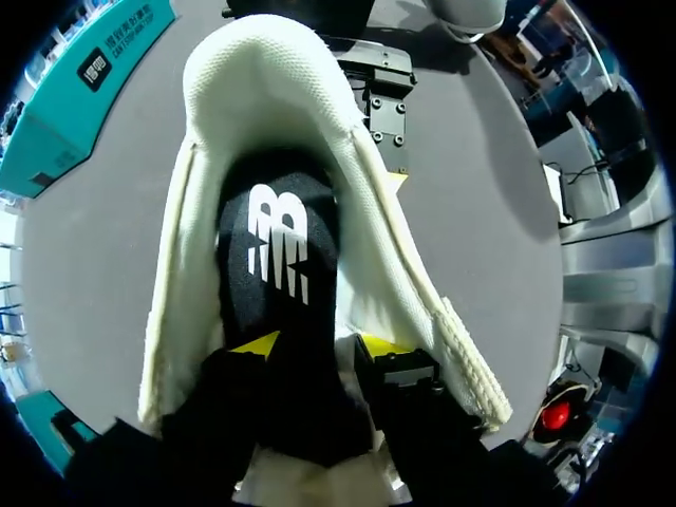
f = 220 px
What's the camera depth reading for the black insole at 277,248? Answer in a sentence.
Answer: The black insole at 277,248 lies at roughly 11.4cm from the camera.
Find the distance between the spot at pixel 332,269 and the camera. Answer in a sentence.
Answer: Along the camera's viewing axis, the spot at pixel 332,269 is 11.9cm out.
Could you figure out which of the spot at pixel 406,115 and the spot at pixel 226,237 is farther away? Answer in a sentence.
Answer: In this photo, of the spot at pixel 406,115 and the spot at pixel 226,237, the more distant one is the spot at pixel 406,115.
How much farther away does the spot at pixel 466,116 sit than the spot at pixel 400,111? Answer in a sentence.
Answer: The camera's distance to the spot at pixel 466,116 is greater than its distance to the spot at pixel 400,111 by 8.1cm.
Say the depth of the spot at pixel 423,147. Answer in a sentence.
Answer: The spot at pixel 423,147 has a depth from the camera of 16.8cm.
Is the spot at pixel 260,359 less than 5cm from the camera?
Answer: no
